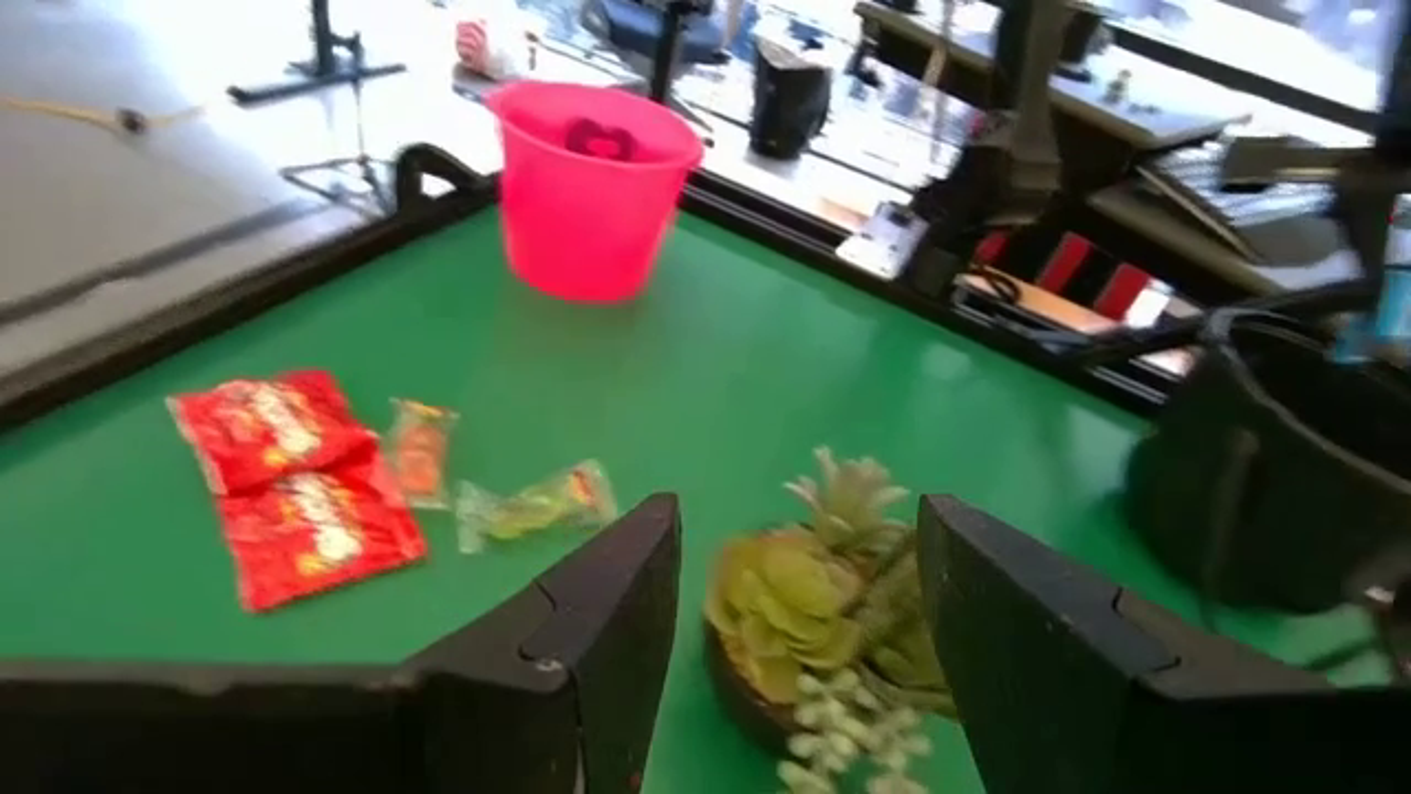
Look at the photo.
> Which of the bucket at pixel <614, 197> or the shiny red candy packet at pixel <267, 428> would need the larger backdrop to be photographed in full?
The bucket.
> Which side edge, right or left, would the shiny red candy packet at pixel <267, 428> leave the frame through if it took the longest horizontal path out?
Right.
